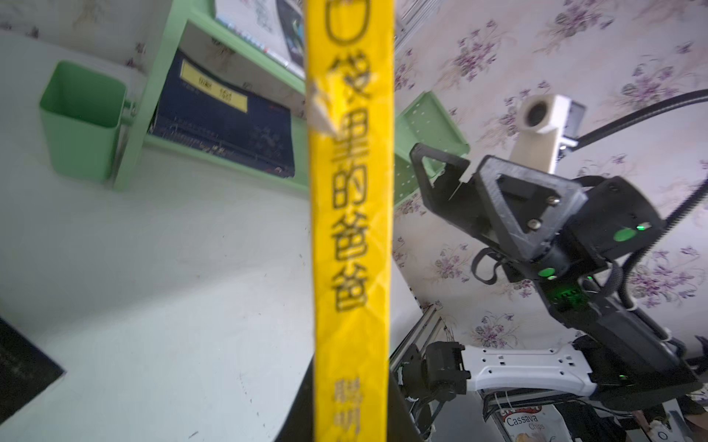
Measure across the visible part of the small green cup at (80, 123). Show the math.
Physical size ≈ 12.7 cm
Edges: (61, 173), (100, 73)
Apparent size = √((100 - 61)² + (173 - 73)²) = 107 px
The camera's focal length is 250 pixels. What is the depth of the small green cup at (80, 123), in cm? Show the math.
Distance from the camera = focal length · physical size / apparent size = 250 · 12.7 / 107 = 29.7 cm
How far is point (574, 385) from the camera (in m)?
0.391
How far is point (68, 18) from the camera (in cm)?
40.8
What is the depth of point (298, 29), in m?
0.361
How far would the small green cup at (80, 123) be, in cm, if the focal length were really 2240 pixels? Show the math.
Distance from the camera = focal length · physical size / apparent size = 2240 · 12.7 / 107 = 265.9 cm
